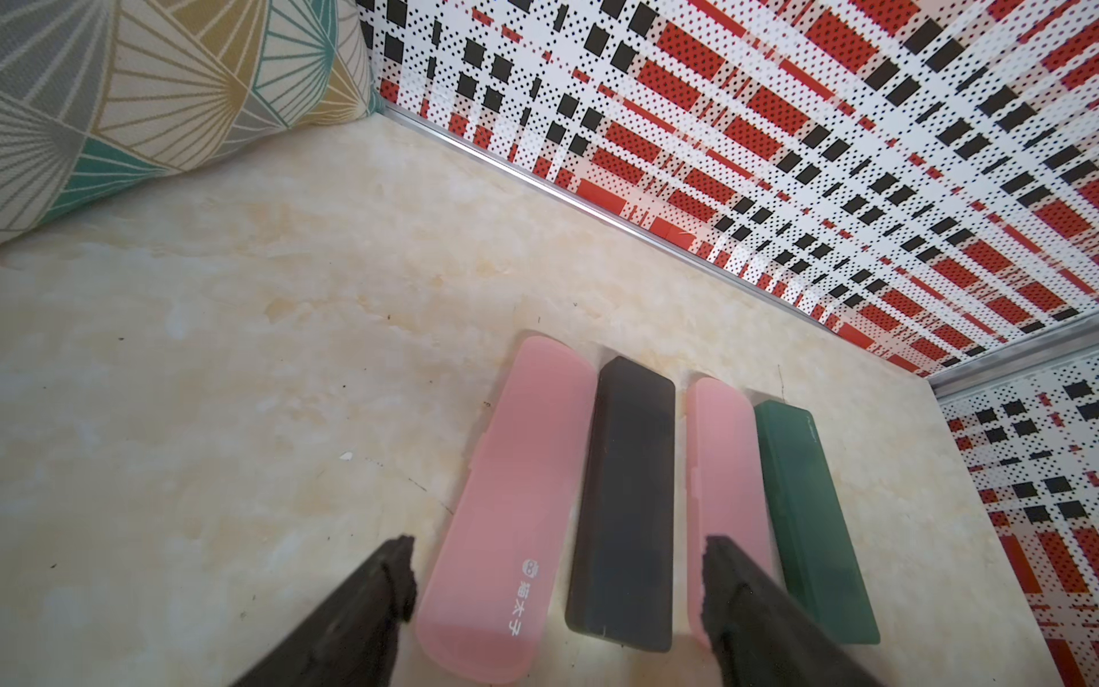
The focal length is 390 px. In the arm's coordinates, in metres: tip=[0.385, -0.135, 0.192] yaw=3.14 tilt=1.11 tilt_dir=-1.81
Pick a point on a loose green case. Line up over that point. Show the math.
Loose green case: at (809, 523)
Spot straight below the gripper: (430, 591)
Offset right in the image ~ 0.325 m
Offset up in the image ~ 0.053 m
Image right, in the arm's axes = (cos(yaw), sin(yaw)) = (cos(3.14), sin(3.14)) = (-1.000, 0.002)
Image up, in the arm's axes = (-sin(yaw), cos(yaw)) = (-0.002, -1.000)
Move = offset right * image right + offset up * image up = 0.325 * (-1.000, 0.002) + 0.053 * (-0.002, -1.000) = (-0.325, -0.052) m
Target = tip + move = (0.385, -0.135) + (-0.325, -0.052) = (0.060, -0.187) m
Length of the move = sqrt((-0.325)**2 + (-0.052)**2) = 0.329 m
Already lined up (within 0.02 m)? 0.329 >= 0.02, so no
